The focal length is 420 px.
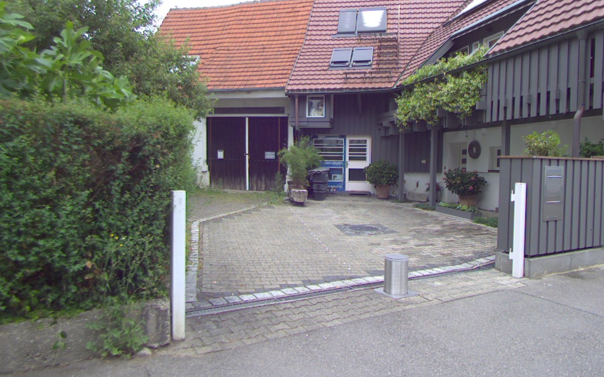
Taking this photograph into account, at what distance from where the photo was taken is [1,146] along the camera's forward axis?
100 inches

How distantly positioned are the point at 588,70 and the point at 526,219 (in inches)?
137

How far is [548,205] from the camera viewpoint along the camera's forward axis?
19.6ft

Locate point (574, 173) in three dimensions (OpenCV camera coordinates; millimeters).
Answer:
(4095, -230, 6341)

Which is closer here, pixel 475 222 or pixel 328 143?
pixel 475 222

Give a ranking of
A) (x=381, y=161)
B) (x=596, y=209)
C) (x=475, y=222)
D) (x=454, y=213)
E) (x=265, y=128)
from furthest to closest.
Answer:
1. (x=265, y=128)
2. (x=381, y=161)
3. (x=454, y=213)
4. (x=475, y=222)
5. (x=596, y=209)

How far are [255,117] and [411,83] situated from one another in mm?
6318

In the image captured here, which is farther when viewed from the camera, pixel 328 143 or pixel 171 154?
pixel 328 143

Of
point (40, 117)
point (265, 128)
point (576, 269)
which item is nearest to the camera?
point (40, 117)

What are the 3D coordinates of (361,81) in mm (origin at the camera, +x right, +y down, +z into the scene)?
(2007, -3479, 14059)

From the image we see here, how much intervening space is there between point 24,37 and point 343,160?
13.1 metres

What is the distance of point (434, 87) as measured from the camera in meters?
11.1

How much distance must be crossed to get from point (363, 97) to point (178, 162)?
12317 millimetres

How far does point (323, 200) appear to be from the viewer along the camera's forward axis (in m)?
13.5

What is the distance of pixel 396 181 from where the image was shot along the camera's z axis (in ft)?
47.0

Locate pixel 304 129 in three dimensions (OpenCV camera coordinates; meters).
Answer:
(0.09, -2.14, 15.76)

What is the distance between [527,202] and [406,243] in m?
2.30

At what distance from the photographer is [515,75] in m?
8.37

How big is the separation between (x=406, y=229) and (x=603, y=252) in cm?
335

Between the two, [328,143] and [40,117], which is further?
[328,143]

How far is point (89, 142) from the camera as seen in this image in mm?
2885

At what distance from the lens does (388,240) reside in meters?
7.83

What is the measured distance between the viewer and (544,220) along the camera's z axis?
6.08 meters
